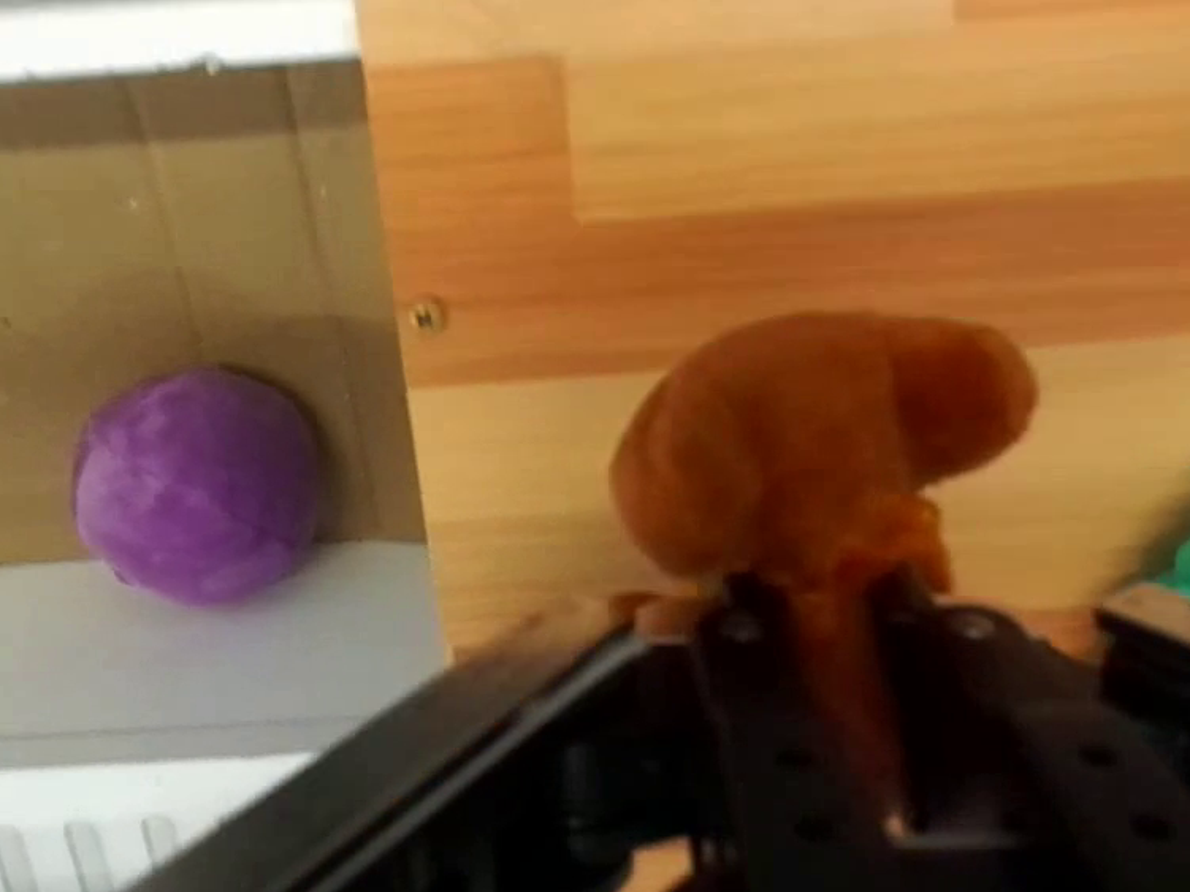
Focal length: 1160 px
In this image, the depth of the purple toy is roughly 30.2 centimetres.
The width across the purple toy works out to 6.8 centimetres.
